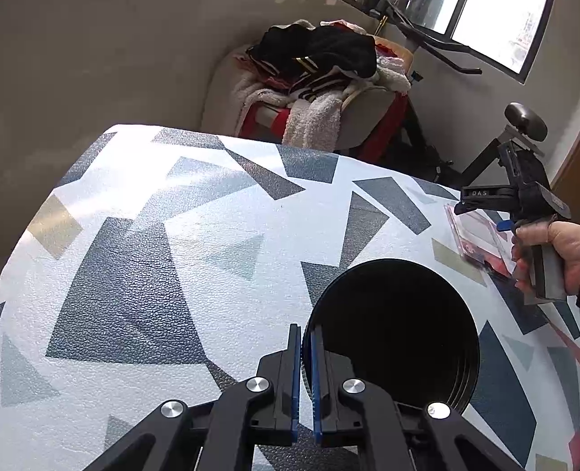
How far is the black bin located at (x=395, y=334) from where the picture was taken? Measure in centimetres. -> about 13.1 centimetres
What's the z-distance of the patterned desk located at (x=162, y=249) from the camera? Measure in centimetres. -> about 20.4 centimetres
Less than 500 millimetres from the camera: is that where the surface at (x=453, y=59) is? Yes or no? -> no
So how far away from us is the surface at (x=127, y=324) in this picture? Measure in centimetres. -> about 14.8 centimetres
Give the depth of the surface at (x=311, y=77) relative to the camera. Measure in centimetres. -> about 74.9 centimetres
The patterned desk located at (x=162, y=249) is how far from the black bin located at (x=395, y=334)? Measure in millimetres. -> about 179 millimetres
